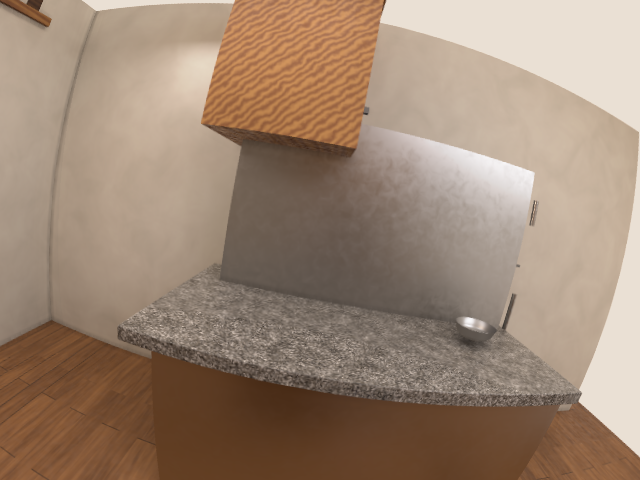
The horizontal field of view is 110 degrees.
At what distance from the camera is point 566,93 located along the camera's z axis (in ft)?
6.67

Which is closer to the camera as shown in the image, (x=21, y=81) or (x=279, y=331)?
(x=279, y=331)

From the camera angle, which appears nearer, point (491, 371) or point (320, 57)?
point (491, 371)

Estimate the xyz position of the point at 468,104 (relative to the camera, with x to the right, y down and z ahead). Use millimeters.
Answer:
(1057, -964, 2077)

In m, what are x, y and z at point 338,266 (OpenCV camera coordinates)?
(0.102, 0.146, 1.834)

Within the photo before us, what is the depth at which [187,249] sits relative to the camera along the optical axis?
224.1 cm

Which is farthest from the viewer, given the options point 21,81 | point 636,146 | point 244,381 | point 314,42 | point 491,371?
point 636,146

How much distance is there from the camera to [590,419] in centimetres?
220.4

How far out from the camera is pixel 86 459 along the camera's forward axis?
118.1cm

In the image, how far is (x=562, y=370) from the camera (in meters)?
2.35

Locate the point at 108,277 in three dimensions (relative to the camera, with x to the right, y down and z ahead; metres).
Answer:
(-1.689, 0.299, 2.282)

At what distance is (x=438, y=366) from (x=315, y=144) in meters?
1.13

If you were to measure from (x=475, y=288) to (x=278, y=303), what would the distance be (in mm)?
1159

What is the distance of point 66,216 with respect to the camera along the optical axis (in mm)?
2223

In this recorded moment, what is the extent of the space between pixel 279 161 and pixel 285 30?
699 mm

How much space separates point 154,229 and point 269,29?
5.250 ft

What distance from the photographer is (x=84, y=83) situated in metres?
2.08

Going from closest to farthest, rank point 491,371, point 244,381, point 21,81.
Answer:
1. point 244,381
2. point 491,371
3. point 21,81

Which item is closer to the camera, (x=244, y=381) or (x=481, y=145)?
(x=244, y=381)

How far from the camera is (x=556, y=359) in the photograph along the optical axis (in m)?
2.33

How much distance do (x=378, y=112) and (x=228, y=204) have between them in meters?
1.19

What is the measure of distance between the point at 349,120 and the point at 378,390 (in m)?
1.09

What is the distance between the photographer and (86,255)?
2.26 metres
